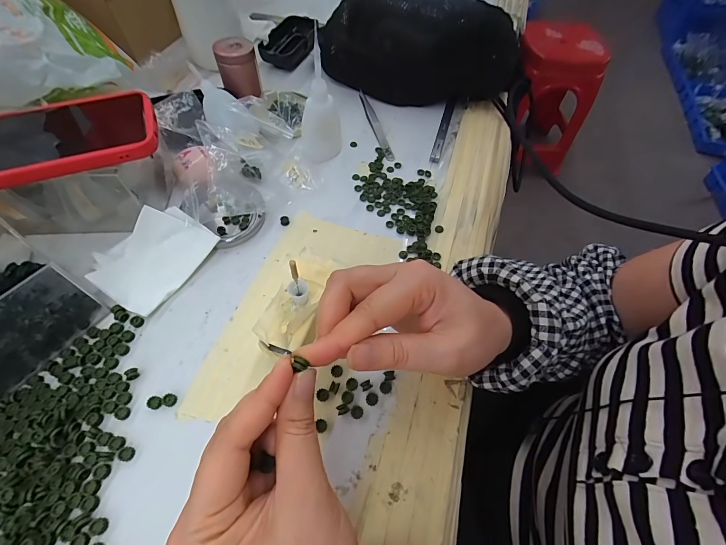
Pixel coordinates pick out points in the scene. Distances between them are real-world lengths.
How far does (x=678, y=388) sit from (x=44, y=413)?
40.1cm

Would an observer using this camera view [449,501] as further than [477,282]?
No

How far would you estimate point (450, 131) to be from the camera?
16.32 inches

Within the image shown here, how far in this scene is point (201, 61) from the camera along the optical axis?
45.1 centimetres

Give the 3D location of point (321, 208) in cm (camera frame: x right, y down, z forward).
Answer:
(-4.2, -6.4, 33.3)

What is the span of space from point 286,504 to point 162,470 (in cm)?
13.2

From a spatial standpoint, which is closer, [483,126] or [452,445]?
[452,445]

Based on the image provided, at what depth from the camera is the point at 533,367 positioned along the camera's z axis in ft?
0.729

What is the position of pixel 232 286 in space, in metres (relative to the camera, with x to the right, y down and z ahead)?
(-0.113, 0.012, 0.288)

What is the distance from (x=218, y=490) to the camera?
0.135m

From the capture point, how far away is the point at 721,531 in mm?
151

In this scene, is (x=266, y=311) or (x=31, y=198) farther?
(x=31, y=198)

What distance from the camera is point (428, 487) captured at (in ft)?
0.720

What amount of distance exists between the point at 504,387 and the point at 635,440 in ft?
0.248

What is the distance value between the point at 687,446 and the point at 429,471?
0.469ft

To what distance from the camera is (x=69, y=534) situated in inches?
7.70

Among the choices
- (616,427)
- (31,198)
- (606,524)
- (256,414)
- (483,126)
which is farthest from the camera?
(483,126)

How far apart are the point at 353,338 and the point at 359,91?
1.275ft

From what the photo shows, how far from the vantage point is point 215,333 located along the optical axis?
0.878ft

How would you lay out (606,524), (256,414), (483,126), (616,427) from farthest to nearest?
(483,126), (616,427), (606,524), (256,414)

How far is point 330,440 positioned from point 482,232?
0.238 m

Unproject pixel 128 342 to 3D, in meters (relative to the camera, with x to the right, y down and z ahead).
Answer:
(-0.182, 0.054, 0.258)

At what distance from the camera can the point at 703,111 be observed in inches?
68.62
